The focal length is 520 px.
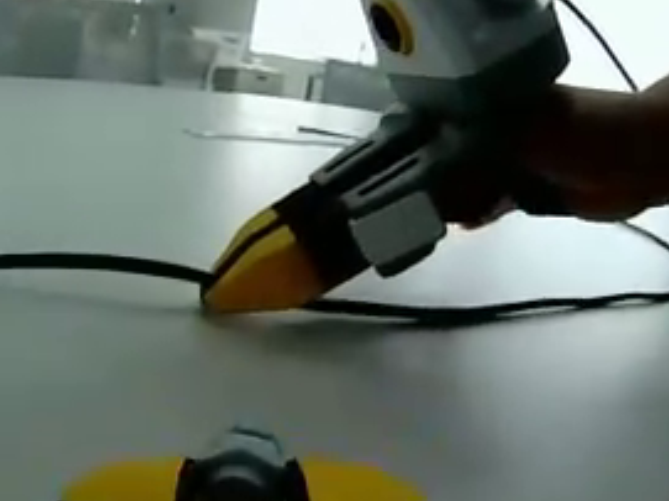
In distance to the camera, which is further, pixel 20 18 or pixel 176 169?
pixel 20 18

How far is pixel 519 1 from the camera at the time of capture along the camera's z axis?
0.170m

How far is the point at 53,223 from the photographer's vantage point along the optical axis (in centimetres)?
28.1

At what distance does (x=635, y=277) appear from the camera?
17.74 inches

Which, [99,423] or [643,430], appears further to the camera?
[643,430]

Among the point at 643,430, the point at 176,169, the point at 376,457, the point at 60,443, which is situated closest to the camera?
the point at 60,443

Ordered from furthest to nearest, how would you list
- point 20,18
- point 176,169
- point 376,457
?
point 20,18
point 176,169
point 376,457

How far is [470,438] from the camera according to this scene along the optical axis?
18.5 centimetres

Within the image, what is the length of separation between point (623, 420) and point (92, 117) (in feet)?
2.266

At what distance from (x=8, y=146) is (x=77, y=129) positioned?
0.441 feet

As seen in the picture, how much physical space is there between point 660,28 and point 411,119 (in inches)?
106.88

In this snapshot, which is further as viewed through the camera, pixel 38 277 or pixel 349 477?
pixel 38 277

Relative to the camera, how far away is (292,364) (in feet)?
0.682

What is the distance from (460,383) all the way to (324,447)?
8.1 cm

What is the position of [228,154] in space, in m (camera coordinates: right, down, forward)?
(-0.118, -0.108, 0.571)

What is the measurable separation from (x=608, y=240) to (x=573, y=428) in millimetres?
460

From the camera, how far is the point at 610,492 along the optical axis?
0.164 metres

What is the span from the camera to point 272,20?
4.598 m

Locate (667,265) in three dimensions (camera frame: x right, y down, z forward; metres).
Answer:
(0.405, 0.022, 0.537)

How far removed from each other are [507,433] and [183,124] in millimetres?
644

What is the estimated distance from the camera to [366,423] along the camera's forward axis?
0.595 ft

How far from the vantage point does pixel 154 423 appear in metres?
0.154

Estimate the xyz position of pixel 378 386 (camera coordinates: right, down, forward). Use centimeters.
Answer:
(1.9, 5.4, 20.6)
